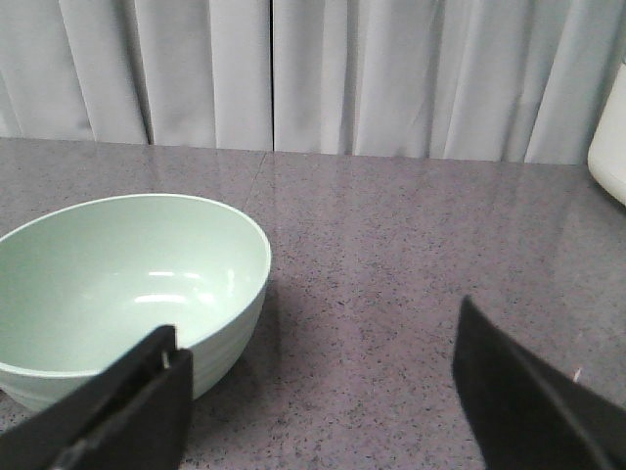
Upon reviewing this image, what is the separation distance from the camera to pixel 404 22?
0.65m

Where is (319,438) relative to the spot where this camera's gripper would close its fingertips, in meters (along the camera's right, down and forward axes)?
(0.003, 0.110, 0.205)

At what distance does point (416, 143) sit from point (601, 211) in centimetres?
26.2

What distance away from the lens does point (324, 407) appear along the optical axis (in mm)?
343

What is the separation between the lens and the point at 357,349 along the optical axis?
1.289 feet

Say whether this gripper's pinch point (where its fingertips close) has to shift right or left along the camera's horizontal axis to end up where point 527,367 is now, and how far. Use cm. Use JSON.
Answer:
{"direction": "right", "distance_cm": 3.7}

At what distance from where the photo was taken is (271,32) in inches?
26.42

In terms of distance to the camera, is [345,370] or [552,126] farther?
[552,126]

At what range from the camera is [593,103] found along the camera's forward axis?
2.244ft

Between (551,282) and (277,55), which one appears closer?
(551,282)

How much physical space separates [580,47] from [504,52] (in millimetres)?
97

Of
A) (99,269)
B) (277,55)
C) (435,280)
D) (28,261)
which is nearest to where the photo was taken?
(28,261)

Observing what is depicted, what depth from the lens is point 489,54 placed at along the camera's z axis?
0.66m

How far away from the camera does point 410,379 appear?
0.37 metres

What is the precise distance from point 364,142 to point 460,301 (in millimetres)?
353

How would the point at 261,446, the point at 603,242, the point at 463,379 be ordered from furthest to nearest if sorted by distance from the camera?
the point at 603,242 > the point at 261,446 > the point at 463,379

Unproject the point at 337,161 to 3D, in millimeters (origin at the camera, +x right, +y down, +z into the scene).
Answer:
(43, -95, 731)

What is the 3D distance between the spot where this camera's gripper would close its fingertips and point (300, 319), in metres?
0.31

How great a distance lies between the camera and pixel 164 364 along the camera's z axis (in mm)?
111

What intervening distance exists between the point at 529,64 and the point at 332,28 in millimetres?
277

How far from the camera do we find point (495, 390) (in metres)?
0.10

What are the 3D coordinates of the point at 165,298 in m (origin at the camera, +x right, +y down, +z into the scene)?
(-0.123, 0.063, 0.411)

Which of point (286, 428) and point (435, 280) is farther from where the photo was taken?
point (435, 280)

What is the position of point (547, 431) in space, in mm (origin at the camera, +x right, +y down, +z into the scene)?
(42, 36, 85)

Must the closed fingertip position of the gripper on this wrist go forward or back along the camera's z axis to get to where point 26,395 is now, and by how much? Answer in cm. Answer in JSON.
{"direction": "forward", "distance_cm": 14.0}

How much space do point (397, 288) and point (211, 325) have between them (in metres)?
0.18

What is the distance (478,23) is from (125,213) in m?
0.51
